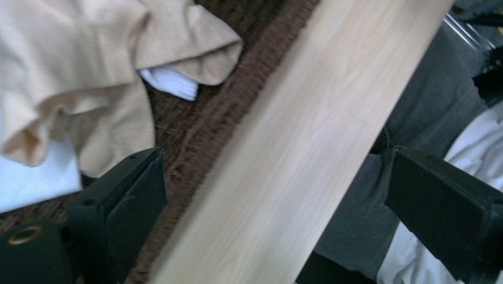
Prompt: How wide does the hand have to open to take the white cloth @ (163, 77)? I need it in inches. Number only.
Response: 0.8

Prompt: Looking at this picture, how long is the white cloth @ (163, 77)? I need it in inches. Number only.
Response: 1.8

Prompt: Give an estimate of the distance between the beige cloth @ (77, 44) and the white cloth @ (163, 77). I need it in inches. Number only.
Response: 2.4

Prompt: Which one is closer to the lens, the white cloth @ (163, 77) or the beige cloth @ (77, 44), in this image?
Response: beige cloth

